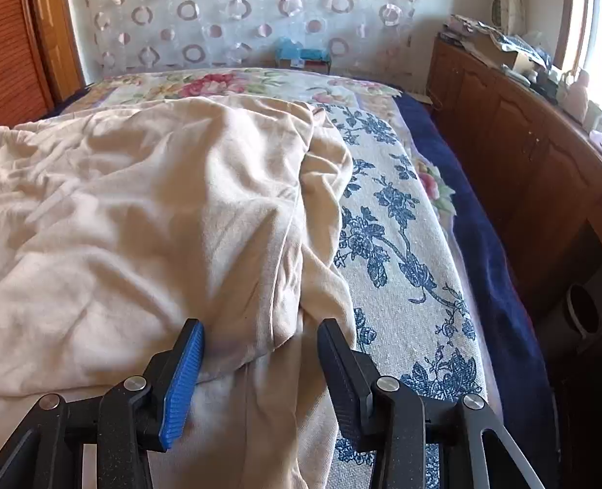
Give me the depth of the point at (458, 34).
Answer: Close to 1272 mm.
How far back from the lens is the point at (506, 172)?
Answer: Approximately 1063 mm.
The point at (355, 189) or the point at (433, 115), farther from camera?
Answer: The point at (433, 115) is farther.
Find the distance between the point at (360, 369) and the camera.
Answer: 85 mm or so.
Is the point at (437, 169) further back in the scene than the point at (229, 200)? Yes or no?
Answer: Yes
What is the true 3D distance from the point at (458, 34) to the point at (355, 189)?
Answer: Close to 1861 mm.
